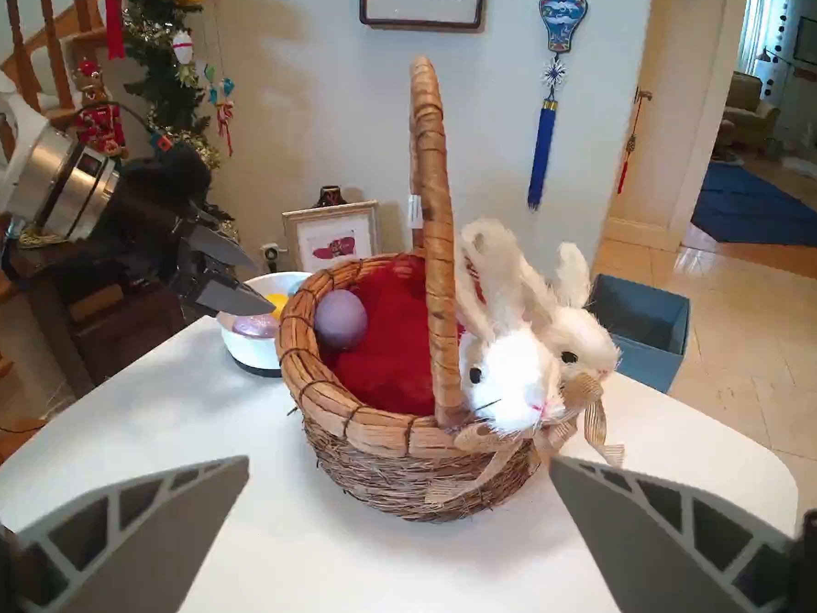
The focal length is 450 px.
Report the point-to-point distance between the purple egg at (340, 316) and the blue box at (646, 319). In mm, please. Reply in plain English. Measured in 3D, the distance from the purple egg at (340, 316) to the blue box at (646, 319) is 1535 mm.
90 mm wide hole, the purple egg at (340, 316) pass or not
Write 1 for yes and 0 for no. 1
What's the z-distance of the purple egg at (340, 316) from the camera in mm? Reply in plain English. From where the picture was taken, the purple egg at (340, 316) is about 341 mm away.
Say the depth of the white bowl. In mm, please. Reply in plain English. The distance between the camera and the white bowl comes out to 440 mm.
